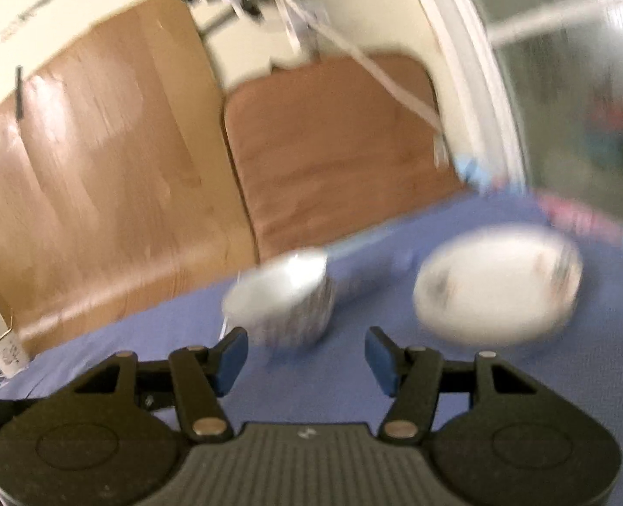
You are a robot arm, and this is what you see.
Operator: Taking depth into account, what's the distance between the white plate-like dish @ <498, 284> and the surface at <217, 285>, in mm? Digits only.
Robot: 382
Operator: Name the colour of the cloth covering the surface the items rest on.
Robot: Blue
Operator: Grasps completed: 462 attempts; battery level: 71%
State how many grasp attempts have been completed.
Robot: 462 attempts
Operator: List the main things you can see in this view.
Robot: There is a silvery cup-like container with a handle, a white oval dish, a brown cushion-like panel, a large brown sheet, a pale cord and a black gripper.
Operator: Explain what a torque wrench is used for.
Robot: A torque wrench is used to tighten a bolt or nut to a specific torque.
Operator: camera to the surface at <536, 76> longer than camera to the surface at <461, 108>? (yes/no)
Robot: no
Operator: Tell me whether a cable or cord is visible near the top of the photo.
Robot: Yes, a pale cord hangs down near the top.
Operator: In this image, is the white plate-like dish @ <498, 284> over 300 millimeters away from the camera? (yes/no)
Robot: no
